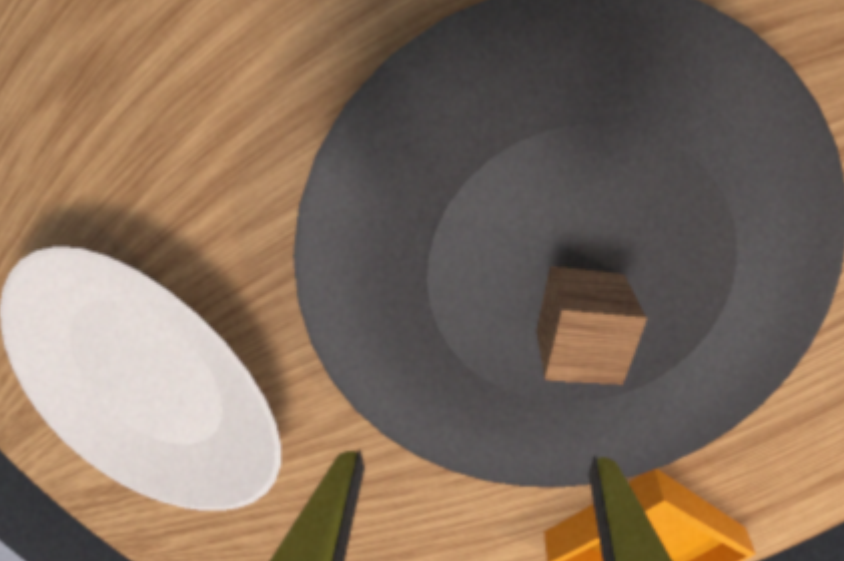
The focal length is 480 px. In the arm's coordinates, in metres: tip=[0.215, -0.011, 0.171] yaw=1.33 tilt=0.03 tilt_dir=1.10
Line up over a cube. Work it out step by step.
Cube: at (588, 325)
Spot straight below the gripper: (475, 260)
Error right in the picture ≈ 0.037 m
Error up in the picture ≈ -0.007 m
Picture right, in the arm's axes = (cos(yaw), sin(yaw)) = (cos(1.33), sin(1.33)) = (0.238, 0.971)
Picture up, in the arm's axes = (-sin(yaw), cos(yaw)) = (-0.971, 0.238)
Move = error right × picture right + error up × picture up = 0.037 × (0.238, 0.971) + (-0.007) × (-0.971, 0.238) = (0.016, 0.034) m
Target = tip + move = (0.215, -0.011) + (0.016, 0.034) = (0.231, 0.023) m
Length of the move = √(0.016² + 0.034²) = 0.038 m
Lined up before moving (within 0.02 m)? 0.038 ≥ 0.02, so no
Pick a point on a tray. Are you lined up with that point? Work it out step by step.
Tray: at (676, 535)
Spot straight below the gripper: (475, 260)
Error right in the picture ≈ 0.143 m
Error up in the picture ≈ -0.211 m
Picture right, in the arm's axes = (cos(yaw), sin(yaw)) = (cos(1.33), sin(1.33)) = (0.238, 0.971)
Picture up, in the arm's axes = (-sin(yaw), cos(yaw)) = (-0.971, 0.238)
Move = error right × picture right + error up × picture up = 0.143 × (0.238, 0.971) + (-0.211) × (-0.971, 0.238) = (0.239, 0.089) m
Target = tip + move = (0.215, -0.011) + (0.239, 0.089) = (0.454, 0.078) m
Length of the move = √(0.239² + 0.089²) = 0.255 m
Lined up (within 0.02 m)? 0.255 ≥ 0.02, so no
